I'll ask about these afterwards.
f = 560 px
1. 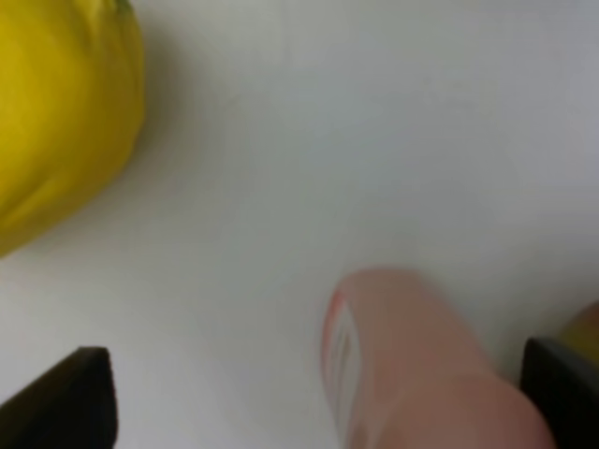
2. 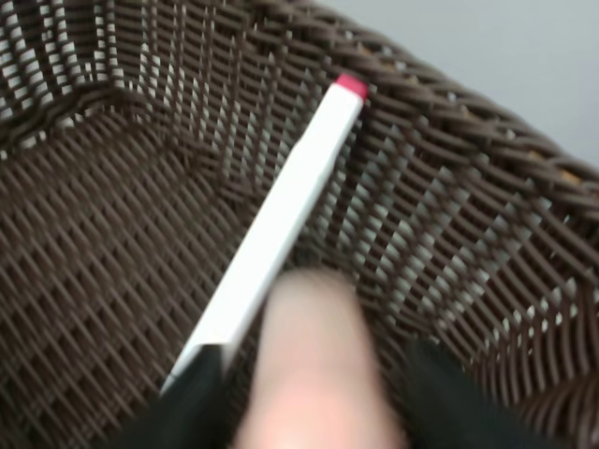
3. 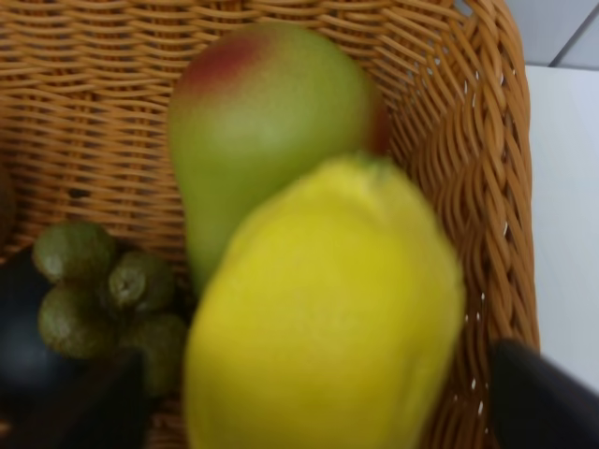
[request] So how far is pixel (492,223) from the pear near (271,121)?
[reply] I'd say 7.5 cm.
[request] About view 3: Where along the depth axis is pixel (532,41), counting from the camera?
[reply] The depth is 26.1 cm.
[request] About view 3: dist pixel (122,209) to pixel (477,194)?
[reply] About 14.0 cm apart.
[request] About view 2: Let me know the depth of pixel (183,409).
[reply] Roughly 9.2 cm from the viewpoint.
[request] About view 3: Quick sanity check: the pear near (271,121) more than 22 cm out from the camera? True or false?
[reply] False
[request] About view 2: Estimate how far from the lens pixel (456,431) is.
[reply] Depth: 9.2 cm.
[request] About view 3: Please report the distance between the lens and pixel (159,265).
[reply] 17.4 cm or so.
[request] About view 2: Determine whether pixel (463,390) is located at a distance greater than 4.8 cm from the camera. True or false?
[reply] True
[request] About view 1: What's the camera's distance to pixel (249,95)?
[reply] It's about 16.4 cm away.
